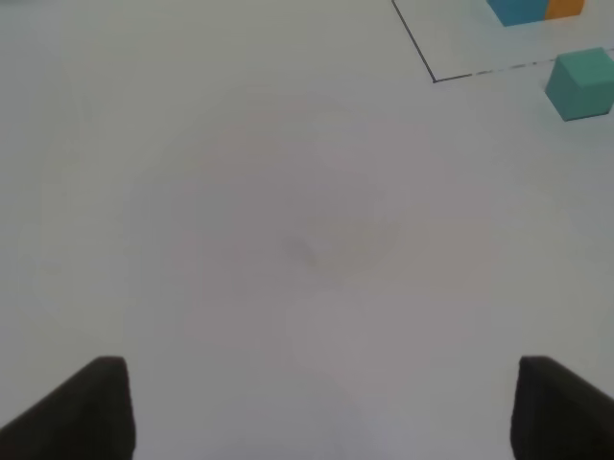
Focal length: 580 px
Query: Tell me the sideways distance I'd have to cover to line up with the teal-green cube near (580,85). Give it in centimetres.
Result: 21.2 cm right to line up with the teal-green cube near (580,85).
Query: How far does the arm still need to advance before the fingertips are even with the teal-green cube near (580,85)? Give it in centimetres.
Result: I'd say 37.2 cm.
